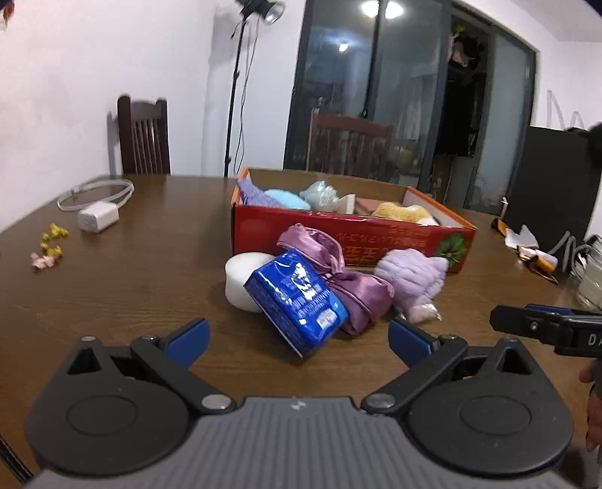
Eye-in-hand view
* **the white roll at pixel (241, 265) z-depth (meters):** 0.26
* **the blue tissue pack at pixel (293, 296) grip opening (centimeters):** 7
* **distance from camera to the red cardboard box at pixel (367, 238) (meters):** 0.32
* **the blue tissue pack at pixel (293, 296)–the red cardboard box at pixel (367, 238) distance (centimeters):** 14
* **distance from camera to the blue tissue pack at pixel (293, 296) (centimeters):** 21
